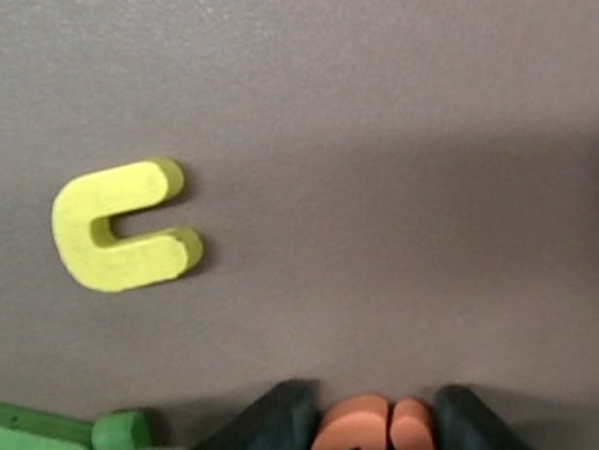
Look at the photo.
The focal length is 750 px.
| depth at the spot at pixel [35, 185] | 16.0 cm. |
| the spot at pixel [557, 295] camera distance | 14.2 cm. |
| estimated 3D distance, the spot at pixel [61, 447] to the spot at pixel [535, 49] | 12.0 cm. |
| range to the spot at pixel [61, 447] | 16.1 cm. |
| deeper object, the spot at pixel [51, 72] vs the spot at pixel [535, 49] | The spot at pixel [51, 72]. |
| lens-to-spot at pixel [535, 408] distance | 14.7 cm. |
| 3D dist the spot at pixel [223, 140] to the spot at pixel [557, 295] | 7.2 cm. |
